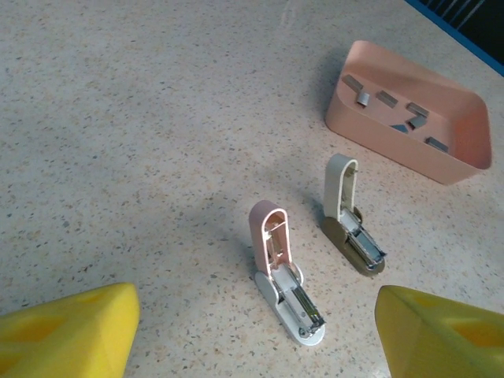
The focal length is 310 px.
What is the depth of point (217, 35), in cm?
38.0
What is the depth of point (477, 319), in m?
0.069
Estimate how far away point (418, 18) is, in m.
0.536
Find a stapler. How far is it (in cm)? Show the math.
Pixel: (279, 276)
Endpoints: (256, 284), (299, 269)
Size in pixels = √((299 - 256)² + (284 - 269)²) = 46 px
Actual size ≈ 3.5 cm
Distance = focal length × actual size / size in pixels = 310 × 3.5 / 46 = 23.6 cm
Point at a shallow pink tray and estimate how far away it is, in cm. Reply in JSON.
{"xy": [457, 120], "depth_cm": 39.5}
